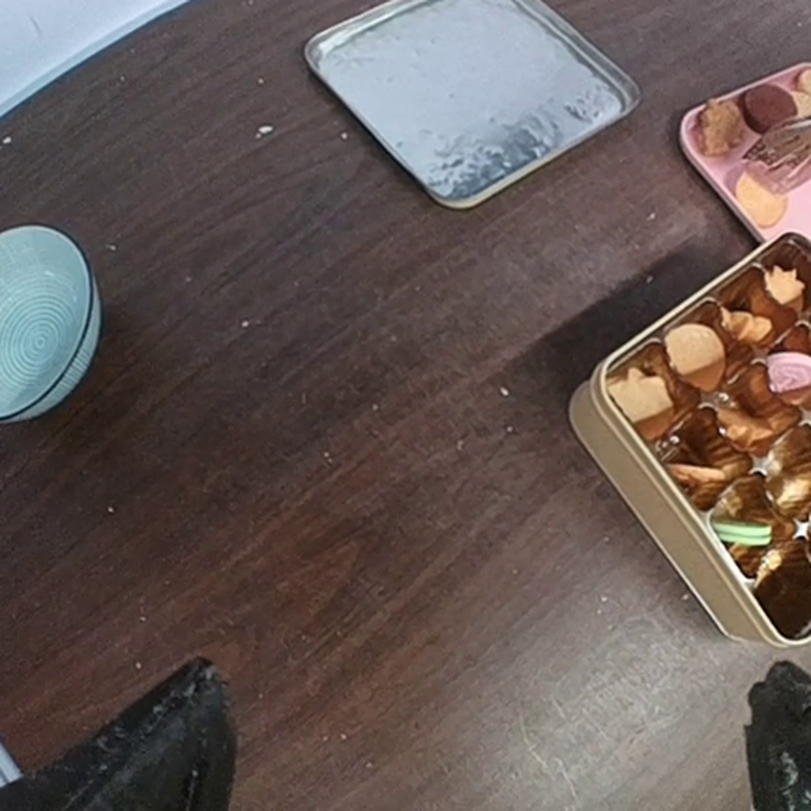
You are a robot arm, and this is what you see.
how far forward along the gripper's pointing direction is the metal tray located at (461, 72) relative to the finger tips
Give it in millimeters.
405 mm ahead.

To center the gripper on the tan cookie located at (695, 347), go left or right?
Looks like right.

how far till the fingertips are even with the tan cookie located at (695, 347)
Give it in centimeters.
It's 24.1 cm.

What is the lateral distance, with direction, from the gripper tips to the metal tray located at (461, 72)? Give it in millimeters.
22 mm to the left.

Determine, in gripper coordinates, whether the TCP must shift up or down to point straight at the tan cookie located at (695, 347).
It's down.

